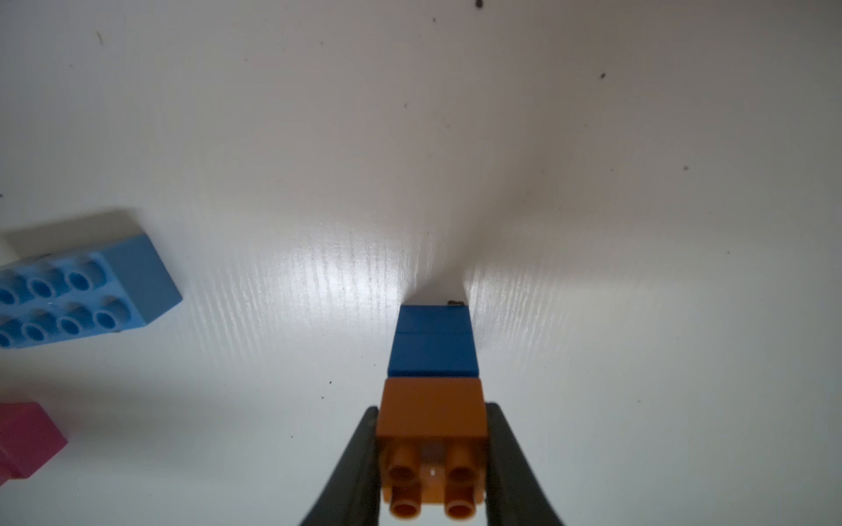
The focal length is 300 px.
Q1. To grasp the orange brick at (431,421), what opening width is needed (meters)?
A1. 0.028 m

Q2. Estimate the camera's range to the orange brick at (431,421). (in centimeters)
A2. 7.8 cm

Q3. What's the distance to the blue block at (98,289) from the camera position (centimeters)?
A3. 11.4 cm

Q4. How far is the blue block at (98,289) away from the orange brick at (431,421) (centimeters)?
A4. 13.6 cm

